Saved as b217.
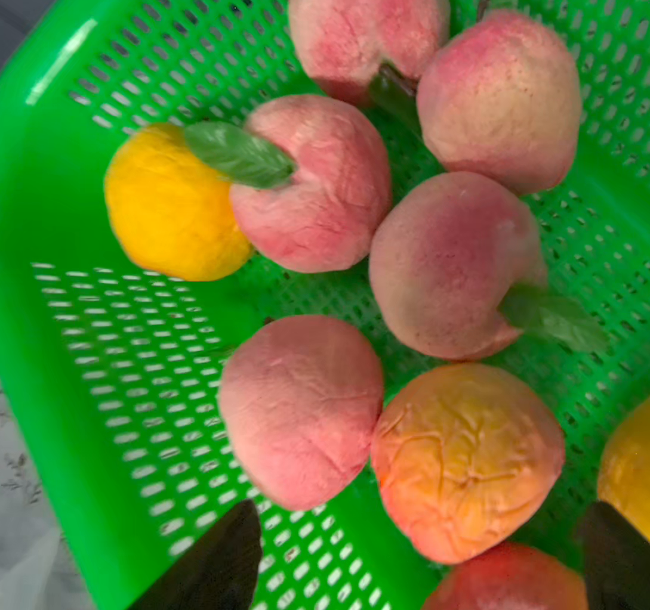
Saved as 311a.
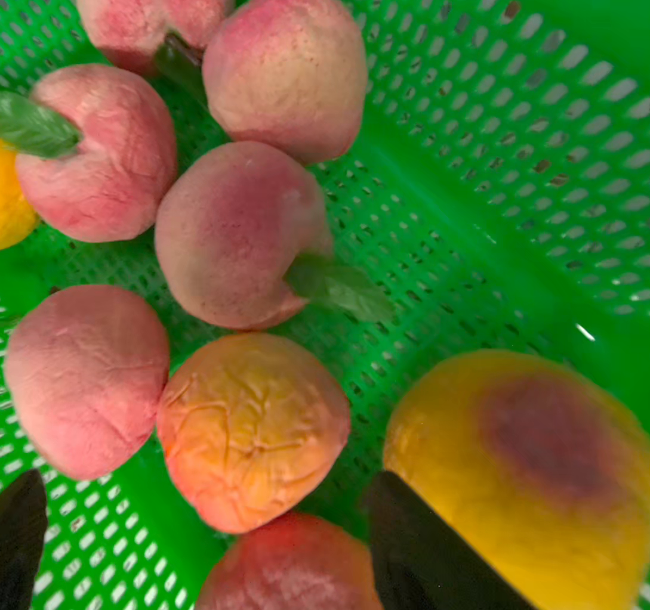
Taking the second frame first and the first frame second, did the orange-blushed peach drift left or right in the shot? Right
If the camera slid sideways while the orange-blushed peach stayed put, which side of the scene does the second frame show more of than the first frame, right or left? Right
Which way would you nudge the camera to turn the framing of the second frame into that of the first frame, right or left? Left
